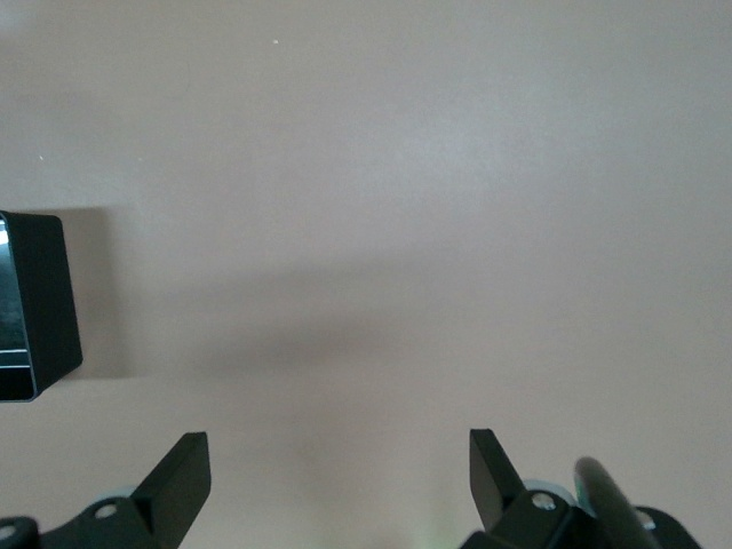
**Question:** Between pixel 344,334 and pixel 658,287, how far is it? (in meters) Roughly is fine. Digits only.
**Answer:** 0.43

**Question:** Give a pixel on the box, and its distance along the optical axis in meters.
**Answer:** 45,296, 0.57m

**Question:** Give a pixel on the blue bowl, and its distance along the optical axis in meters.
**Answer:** Not in frame

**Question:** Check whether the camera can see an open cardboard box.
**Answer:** No

